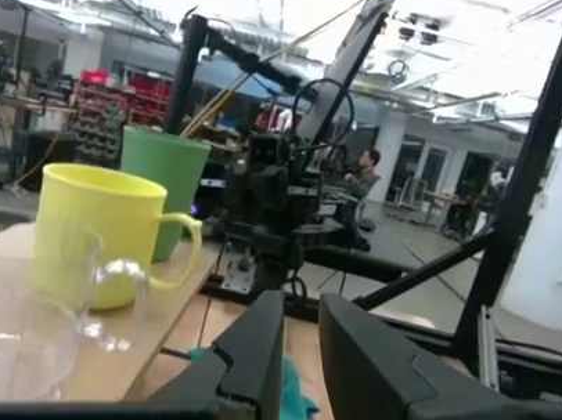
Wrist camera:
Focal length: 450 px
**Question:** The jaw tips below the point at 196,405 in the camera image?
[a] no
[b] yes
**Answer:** a

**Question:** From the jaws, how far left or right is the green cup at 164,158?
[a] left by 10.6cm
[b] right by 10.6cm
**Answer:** a

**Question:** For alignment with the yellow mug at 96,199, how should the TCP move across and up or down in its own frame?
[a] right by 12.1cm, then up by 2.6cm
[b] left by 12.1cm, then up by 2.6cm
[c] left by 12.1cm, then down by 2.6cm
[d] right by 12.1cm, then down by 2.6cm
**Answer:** c

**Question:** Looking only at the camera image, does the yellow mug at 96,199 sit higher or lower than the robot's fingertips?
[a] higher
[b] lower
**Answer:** a

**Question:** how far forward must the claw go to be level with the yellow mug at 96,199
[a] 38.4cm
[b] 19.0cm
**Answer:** b

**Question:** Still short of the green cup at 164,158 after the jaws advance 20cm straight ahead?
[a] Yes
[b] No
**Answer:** a

